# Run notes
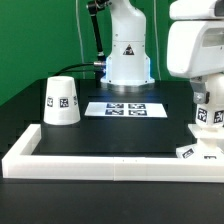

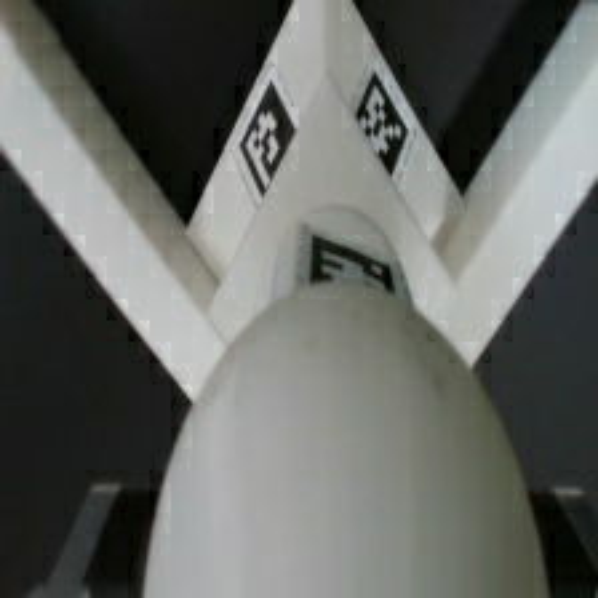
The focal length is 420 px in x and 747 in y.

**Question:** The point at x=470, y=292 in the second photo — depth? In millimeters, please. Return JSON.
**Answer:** {"estimate_mm": 168}

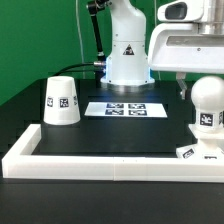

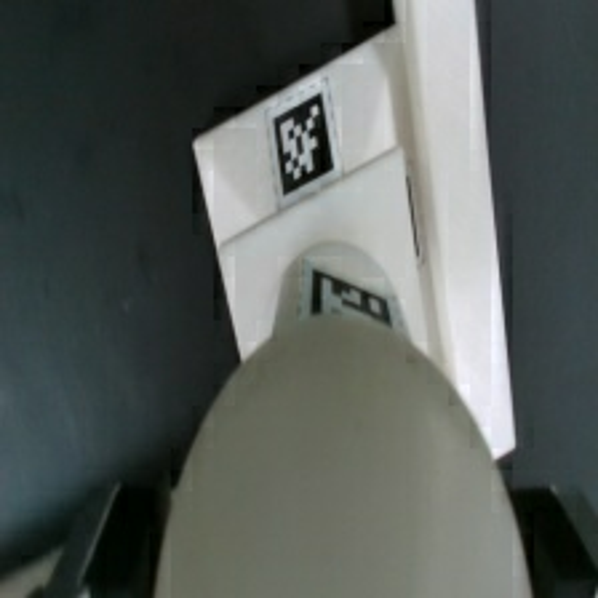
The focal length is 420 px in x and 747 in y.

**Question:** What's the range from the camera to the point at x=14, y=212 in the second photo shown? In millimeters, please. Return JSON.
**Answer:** {"estimate_mm": 193}

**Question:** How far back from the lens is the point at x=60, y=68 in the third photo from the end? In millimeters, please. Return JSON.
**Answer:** {"estimate_mm": 169}

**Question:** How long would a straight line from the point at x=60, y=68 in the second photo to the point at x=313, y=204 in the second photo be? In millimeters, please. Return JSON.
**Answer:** {"estimate_mm": 114}

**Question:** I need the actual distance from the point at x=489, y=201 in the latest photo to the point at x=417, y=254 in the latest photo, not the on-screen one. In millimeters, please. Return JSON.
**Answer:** {"estimate_mm": 33}

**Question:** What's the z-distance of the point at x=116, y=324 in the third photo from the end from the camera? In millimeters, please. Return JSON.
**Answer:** {"estimate_mm": 204}

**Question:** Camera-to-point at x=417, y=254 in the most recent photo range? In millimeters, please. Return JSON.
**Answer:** {"estimate_mm": 182}

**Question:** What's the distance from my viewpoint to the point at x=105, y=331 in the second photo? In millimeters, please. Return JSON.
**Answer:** {"estimate_mm": 205}

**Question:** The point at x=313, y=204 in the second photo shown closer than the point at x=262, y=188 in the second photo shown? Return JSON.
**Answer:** {"estimate": true}

